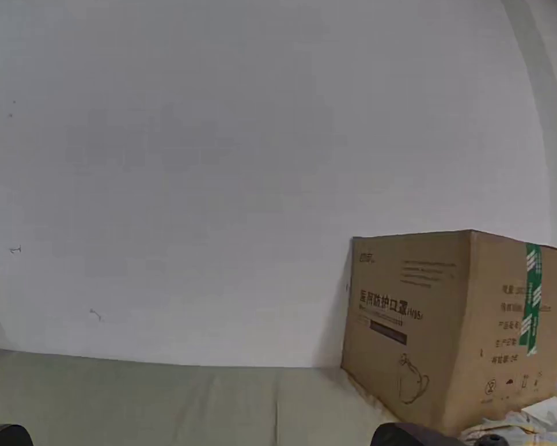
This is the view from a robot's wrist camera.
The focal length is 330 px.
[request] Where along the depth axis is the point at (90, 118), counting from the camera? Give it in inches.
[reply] about 40.5 in
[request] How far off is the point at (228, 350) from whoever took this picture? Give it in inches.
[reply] about 42.4 in
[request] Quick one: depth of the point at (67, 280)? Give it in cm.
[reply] about 96.0 cm
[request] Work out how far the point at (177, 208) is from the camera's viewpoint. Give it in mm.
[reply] about 1078 mm
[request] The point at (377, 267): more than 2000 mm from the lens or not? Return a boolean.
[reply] false
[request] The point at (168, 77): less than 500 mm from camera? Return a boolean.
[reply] false
